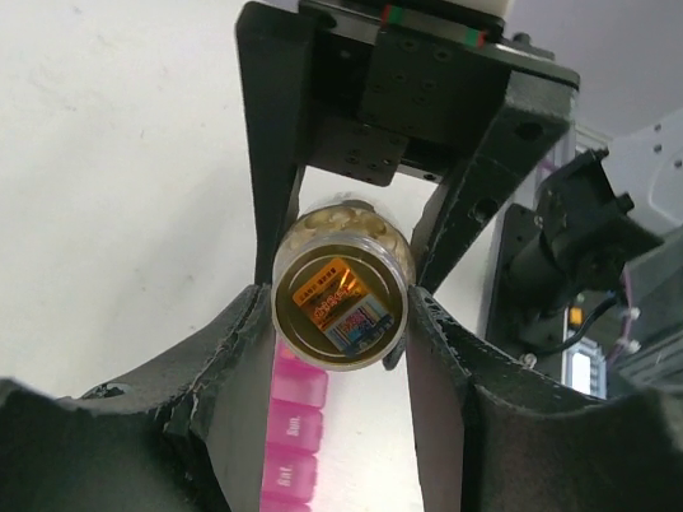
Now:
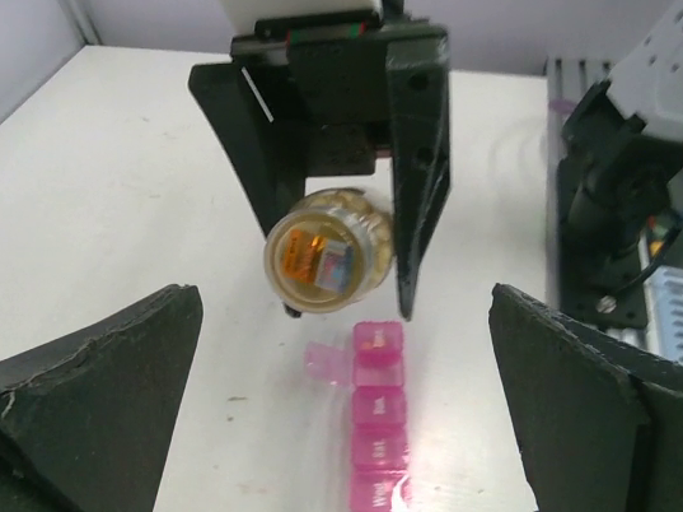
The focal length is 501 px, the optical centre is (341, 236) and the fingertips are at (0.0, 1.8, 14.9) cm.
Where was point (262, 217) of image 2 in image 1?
[261, 209]
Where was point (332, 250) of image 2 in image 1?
[367, 308]
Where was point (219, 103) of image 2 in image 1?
[269, 64]
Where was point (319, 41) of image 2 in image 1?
[426, 34]
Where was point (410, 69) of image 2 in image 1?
[531, 114]
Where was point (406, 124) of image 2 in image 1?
[486, 169]
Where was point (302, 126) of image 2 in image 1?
[337, 115]
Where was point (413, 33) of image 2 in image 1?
[546, 71]
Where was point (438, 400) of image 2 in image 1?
[353, 428]
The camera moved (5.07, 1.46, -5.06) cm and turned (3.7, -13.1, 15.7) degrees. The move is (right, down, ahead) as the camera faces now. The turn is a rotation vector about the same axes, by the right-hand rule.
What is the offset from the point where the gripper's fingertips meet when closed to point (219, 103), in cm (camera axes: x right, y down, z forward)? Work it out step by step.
Match in image 1: (269, 64)
Lens distortion: small
With the camera's turn undone = (269, 64) rotated by (-3.7, 13.1, -15.7) degrees = (345, 111)
Disparity in x = 345 - 219 = 126 px
Pixels from centre = 345 - 341 = 4 px
Depth = (focal length · move right - pixels from centre · move ahead) / disparity = (501 · 5.07 - 4 · (-5.06)) / 126 = (2540.07 - (-20.24)) / 126 = 2560.31 / 126 = 20.3 cm
Right of the camera = (x - centre x) · depth / focal length = (219 - 341) · 20.3 / 501 = -4.9 cm
Down from the camera = (y - centre y) · depth / focal length = (103 - 236) · 20.3 / 501 = -5.4 cm
Offset = (right, down, depth) - fingertips = (-4.9, -5.4, 20.3) - (0.0, 1.8, 14.9) = (-4.9, -7.2, 5.4) cm
Between the fingers? no
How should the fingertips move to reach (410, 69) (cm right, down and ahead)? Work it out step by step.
Match in image 1: (531, 114)
Lens distortion: small
With the camera's turn undone = (531, 114) rotated by (-3.7, 13.1, -15.7) degrees = (629, 68)
Disparity in x = 629 - 410 = 219 px
Pixels from centre = 629 - 341 = 288 px
Depth = (focal length · move right - pixels from centre · move ahead) / disparity = (501 · 5.07 - 288 · (-5.06)) / 219 = (2540.07 - (-1457.28)) / 219 = 3997.35 / 219 = 18.3 cm
Right of the camera = (x - centre x) · depth / focal length = (410 - 341) · 18.3 / 501 = 2.5 cm
Down from the camera = (y - centre y) · depth / focal length = (69 - 236) · 18.3 / 501 = -6.1 cm
Offset = (right, down, depth) - fingertips = (2.5, -6.1, 18.3) - (0.0, 1.8, 14.9) = (2.5, -7.9, 3.4) cm
Between the fingers? no
